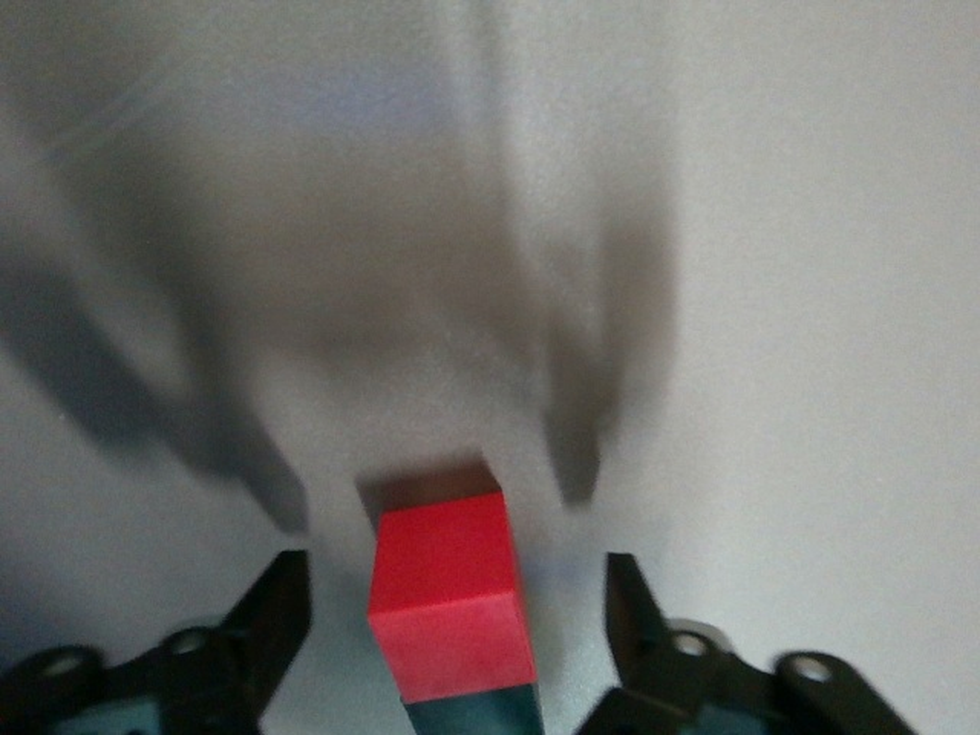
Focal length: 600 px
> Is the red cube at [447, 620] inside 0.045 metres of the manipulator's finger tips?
Yes
